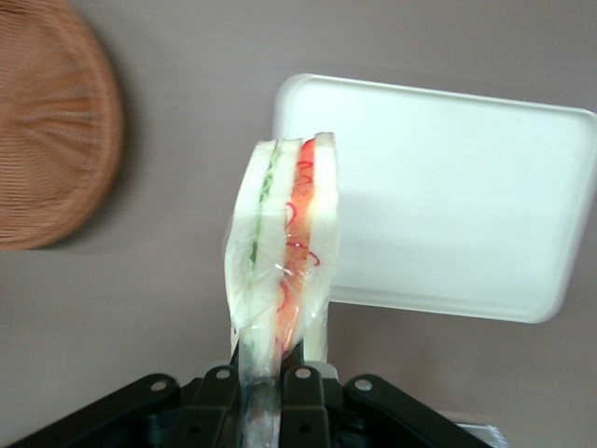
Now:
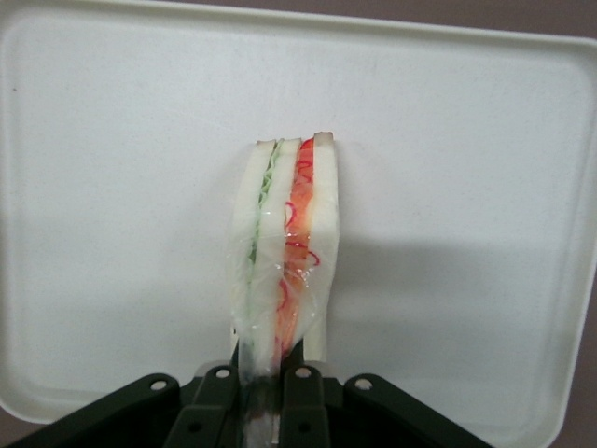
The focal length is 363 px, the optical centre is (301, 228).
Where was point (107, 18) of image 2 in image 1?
[351, 86]
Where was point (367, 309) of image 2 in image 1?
[468, 243]
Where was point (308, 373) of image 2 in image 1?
on the gripper
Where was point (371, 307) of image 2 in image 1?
[470, 242]
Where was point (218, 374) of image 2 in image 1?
on the gripper
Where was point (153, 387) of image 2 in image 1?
on the gripper
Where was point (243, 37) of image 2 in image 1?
[420, 99]
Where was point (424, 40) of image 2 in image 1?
[511, 105]
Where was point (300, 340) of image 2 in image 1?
on the gripper
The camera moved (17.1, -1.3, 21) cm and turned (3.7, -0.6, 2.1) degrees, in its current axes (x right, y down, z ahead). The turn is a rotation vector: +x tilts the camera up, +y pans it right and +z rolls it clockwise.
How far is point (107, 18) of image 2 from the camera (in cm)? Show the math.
In image 1: (351, 86)
Lens distortion: small
With the camera's turn undone = (351, 86) rotated by (-3.7, 0.6, -2.1) degrees = (349, 110)
Parallax in x = 349 - 107 = 242 px
Pixels from centre = 349 - 301 = 48 px
Depth = (focal length * move right - pixels from centre * move ahead) / parallax = (363 * 17.1 - 48 * 21) / 242 = (6207.3 - 1008) / 242 = 5199.3 / 242 = 21.5 cm
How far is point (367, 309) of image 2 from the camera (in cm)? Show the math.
In image 1: (468, 243)
Lens distortion: small
With the camera's turn undone = (468, 243) rotated by (-3.7, 0.6, -2.1) degrees = (474, 260)
Parallax in x = 474 - 367 = 107 px
Pixels from centre = 474 - 301 = 173 px
Depth = (focal length * move right - pixels from centre * move ahead) / parallax = (363 * 17.1 - 173 * 21) / 107 = (6207.3 - 3633) / 107 = 2574.3 / 107 = 24.1 cm
